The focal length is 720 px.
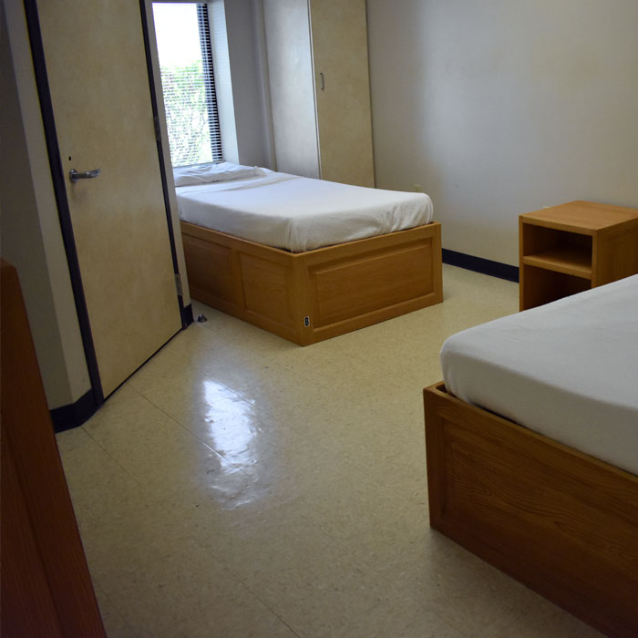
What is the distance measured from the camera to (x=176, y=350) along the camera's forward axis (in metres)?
3.53

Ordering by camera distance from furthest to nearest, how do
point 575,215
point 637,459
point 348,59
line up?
point 348,59
point 575,215
point 637,459

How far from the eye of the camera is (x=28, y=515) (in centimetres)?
97

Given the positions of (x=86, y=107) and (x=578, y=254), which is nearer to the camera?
(x=86, y=107)

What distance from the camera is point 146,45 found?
11.1 feet

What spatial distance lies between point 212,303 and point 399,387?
1576mm

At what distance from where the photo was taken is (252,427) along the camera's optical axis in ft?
8.84

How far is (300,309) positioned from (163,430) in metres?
0.98

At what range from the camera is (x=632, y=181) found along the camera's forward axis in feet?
11.2

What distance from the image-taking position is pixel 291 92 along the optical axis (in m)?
5.02

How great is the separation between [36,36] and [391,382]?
1.87 m

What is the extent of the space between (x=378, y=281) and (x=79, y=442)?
168 cm

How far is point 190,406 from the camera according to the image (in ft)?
9.55

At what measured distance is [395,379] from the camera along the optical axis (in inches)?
118

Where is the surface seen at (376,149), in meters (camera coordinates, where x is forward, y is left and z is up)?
(5.00, -0.40, 1.18)

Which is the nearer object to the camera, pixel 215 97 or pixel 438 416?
pixel 438 416

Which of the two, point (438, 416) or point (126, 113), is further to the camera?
point (126, 113)

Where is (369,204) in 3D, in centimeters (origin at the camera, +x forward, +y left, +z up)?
(366, -26, 58)

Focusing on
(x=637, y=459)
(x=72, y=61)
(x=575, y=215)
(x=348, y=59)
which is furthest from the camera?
(x=348, y=59)

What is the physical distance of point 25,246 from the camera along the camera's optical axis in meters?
2.58

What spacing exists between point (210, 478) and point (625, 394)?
1381 mm

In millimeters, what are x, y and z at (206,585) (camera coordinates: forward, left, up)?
(1875, 294, -697)

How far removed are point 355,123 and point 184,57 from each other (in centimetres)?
136
